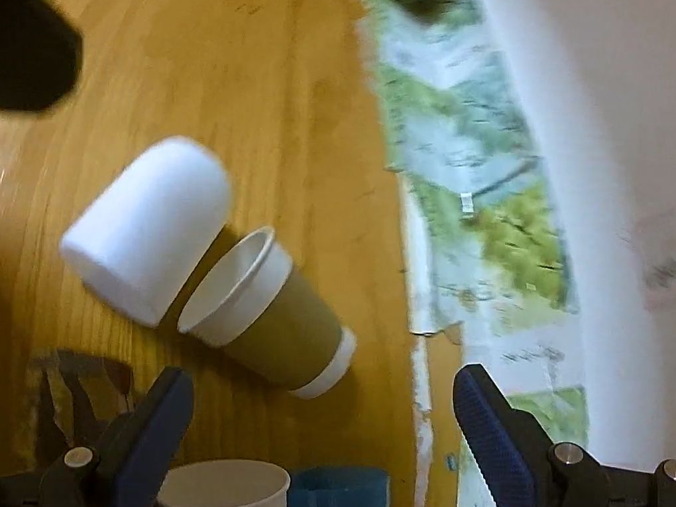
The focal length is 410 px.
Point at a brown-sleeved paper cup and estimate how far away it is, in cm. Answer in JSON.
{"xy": [254, 307], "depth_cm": 19.2}
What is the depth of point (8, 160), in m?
0.191
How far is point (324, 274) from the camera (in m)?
0.292
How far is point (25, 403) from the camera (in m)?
0.164
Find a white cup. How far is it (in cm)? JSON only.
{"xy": [140, 240], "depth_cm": 17.3}
